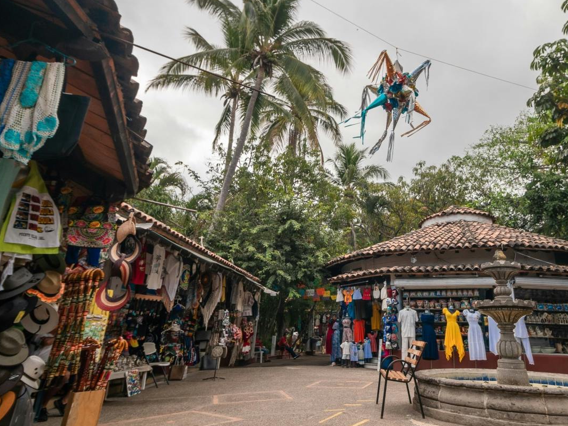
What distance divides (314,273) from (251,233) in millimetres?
3001

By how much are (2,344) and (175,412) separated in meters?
3.40

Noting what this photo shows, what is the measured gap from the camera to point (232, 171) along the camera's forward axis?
586 inches

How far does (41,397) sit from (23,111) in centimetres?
489

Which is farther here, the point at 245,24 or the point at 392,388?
the point at 245,24

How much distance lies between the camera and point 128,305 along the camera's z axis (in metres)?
9.02

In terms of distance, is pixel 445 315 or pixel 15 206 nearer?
pixel 15 206

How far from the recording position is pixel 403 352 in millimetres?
10573

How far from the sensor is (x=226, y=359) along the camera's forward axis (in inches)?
555

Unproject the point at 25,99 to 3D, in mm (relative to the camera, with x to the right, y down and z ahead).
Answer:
(-1633, -767, 2824)

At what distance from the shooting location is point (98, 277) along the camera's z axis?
4952mm

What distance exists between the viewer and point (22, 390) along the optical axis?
14.4ft

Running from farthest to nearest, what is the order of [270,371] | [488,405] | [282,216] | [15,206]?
[282,216] > [270,371] > [488,405] > [15,206]

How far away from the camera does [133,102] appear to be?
3730 millimetres

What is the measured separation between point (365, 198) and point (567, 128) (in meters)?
15.4

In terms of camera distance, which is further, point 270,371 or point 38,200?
point 270,371

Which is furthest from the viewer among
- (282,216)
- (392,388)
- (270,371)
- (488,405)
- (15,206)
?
(282,216)

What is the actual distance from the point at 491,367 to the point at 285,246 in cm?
845

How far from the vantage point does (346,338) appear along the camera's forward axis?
543 inches

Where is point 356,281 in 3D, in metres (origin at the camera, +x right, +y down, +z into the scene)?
(2.86, 2.51, 13.39)

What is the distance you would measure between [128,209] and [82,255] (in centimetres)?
157

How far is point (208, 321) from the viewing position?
461 inches

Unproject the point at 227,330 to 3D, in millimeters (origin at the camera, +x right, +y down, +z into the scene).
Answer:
(-1490, 3622, 12344)
